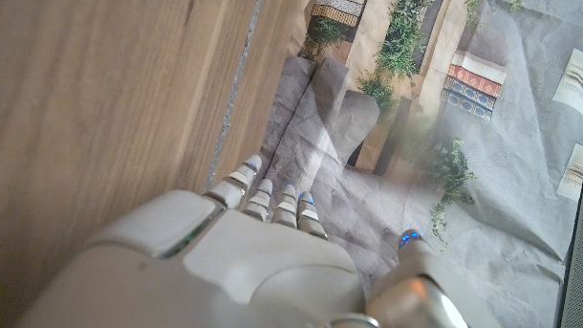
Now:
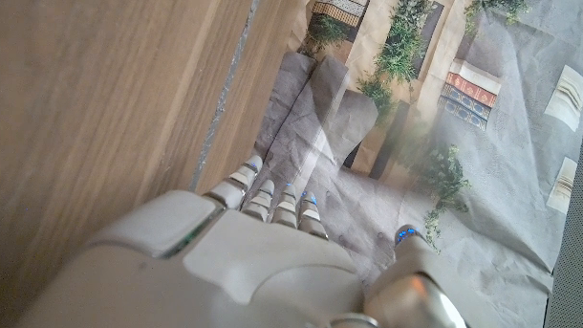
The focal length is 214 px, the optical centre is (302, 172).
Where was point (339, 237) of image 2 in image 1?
[346, 234]
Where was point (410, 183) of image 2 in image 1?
[414, 178]
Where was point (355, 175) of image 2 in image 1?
[359, 173]
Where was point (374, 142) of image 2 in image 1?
[376, 140]
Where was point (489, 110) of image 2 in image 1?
[494, 100]
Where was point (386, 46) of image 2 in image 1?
[386, 43]
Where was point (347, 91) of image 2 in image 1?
[348, 91]
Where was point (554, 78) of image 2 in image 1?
[563, 63]
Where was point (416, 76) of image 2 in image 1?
[417, 71]
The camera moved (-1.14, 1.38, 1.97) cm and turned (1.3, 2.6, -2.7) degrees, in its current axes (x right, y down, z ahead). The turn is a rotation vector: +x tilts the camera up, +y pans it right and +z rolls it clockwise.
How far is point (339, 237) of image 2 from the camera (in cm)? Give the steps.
Same point in image 1: (346, 234)
Lens distortion: small
With the camera's turn undone = (346, 234) rotated by (-1.3, -2.6, 2.7) degrees = (333, 241)
Disparity in x = 333 − 339 = -6 px, too small to triangulate
Estimated depth ≈ 50.0 cm
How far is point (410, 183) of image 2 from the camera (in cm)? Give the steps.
Same point in image 1: (414, 178)
Lens distortion: small
With the camera's turn undone = (414, 178) rotated by (-1.3, -2.6, 2.7) degrees = (402, 188)
Disparity in x = 402 − 410 = -8 px, too small to triangulate
Estimated depth ≈ 53.2 cm
